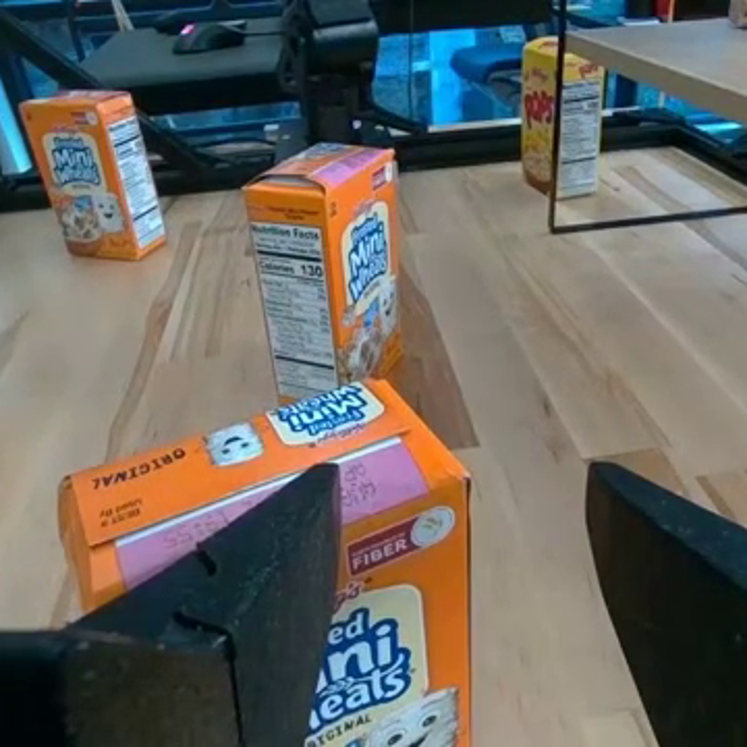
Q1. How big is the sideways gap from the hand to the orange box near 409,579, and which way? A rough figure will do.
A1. left by 11 mm

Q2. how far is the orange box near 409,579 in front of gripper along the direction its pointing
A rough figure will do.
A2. 16 mm

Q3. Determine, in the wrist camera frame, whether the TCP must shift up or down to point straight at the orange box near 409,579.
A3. down

